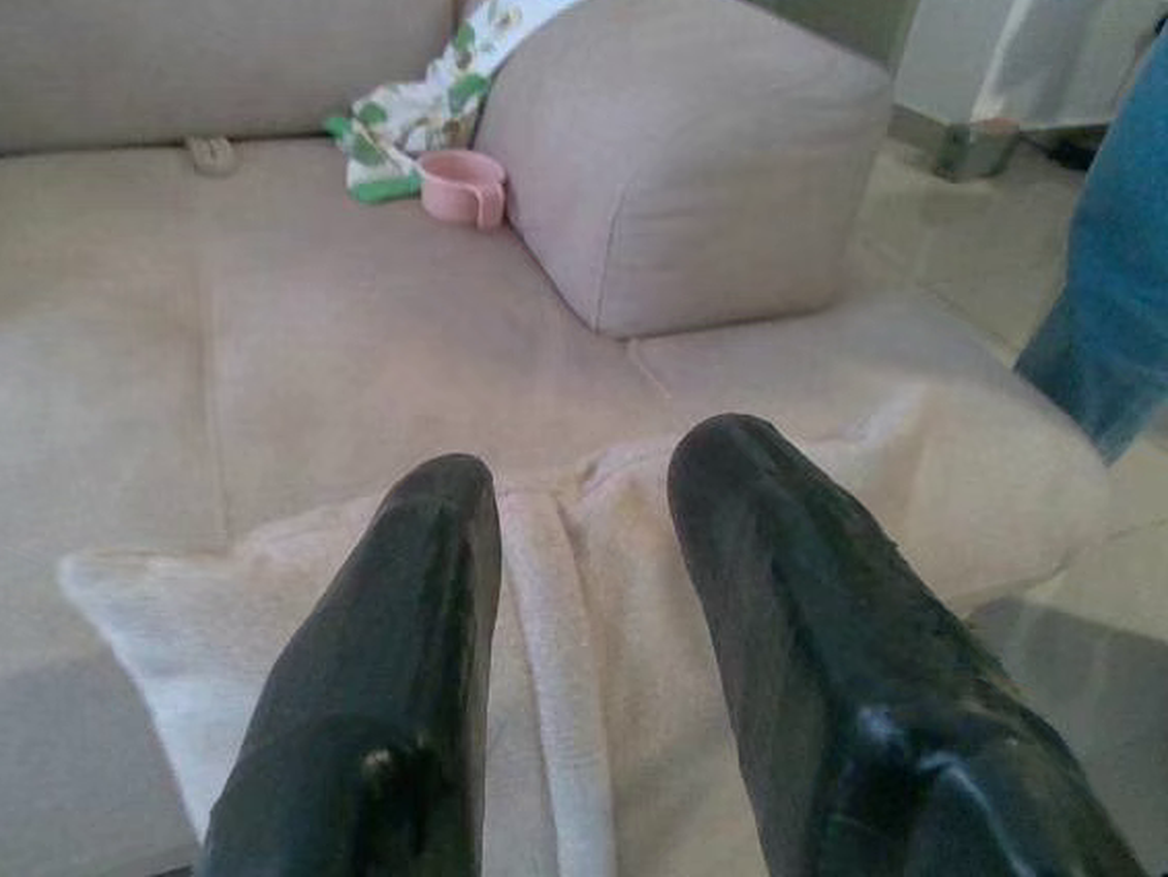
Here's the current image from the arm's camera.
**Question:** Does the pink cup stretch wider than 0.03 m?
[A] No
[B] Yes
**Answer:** [B]

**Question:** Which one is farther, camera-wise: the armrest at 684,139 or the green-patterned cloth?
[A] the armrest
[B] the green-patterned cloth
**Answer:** [B]

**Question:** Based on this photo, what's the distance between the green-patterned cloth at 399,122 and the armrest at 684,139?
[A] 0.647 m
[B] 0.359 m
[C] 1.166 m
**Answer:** [B]

